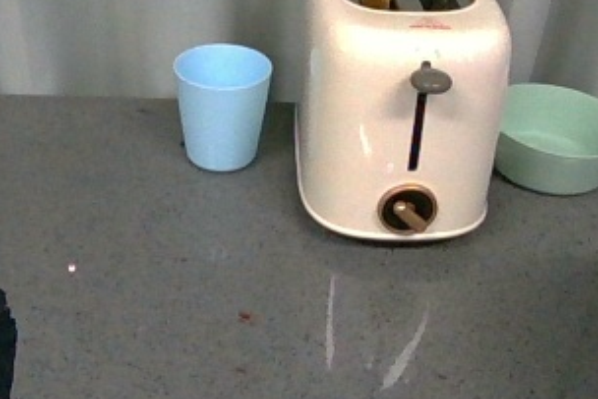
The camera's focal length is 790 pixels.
The real width of the light blue cup seen at (229,138) is roughly 6.7 cm.
The maximum extent of the light blue cup seen at (229,138) is roughly 10.6 cm.
